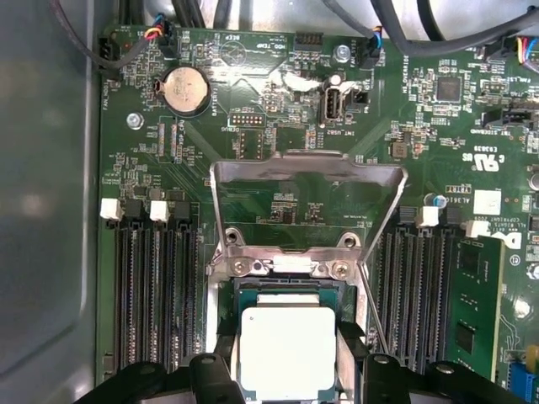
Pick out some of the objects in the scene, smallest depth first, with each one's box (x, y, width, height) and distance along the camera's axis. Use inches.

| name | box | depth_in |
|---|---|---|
| black cable | [49, 0, 100, 69] | 5.5 |
| black cable | [371, 0, 168, 57] | 5.8 |
| green motherboard | [96, 29, 443, 357] | 6.0 |
| black RAM slot | [114, 226, 15, 145] | 6.1 |
| black RAM slot | [160, 231, 17, 140] | 6.1 |
| black RAM slot | [138, 229, 15, 132] | 6.1 |
| black RAM slot | [436, 230, 21, 130] | 6.1 |
| black RAM slot | [179, 228, 19, 131] | 6.2 |
| black RAM slot | [416, 231, 21, 143] | 6.2 |
| black RAM slot | [407, 237, 17, 133] | 6.2 |
| black RAM slot | [150, 228, 15, 135] | 6.2 |
| black cable | [417, 0, 29, 41] | 6.3 |
| black RAM slot | [398, 232, 19, 131] | 6.3 |
| black RAM slot | [387, 229, 18, 126] | 6.3 |

